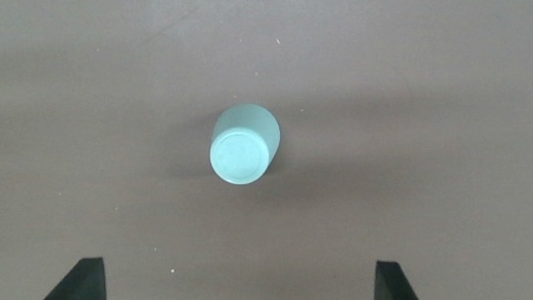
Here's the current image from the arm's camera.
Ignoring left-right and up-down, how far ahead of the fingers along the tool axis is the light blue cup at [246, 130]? ~10.4 in
